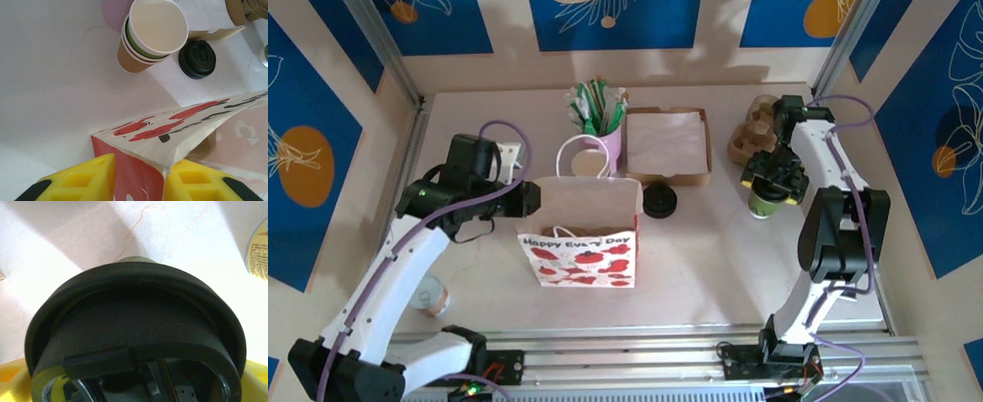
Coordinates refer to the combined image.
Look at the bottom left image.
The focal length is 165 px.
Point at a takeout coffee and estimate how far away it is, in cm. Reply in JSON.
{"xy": [134, 305], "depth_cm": 6.0}
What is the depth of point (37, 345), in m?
0.073
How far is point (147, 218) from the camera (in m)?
0.149
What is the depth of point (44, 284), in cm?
17.5
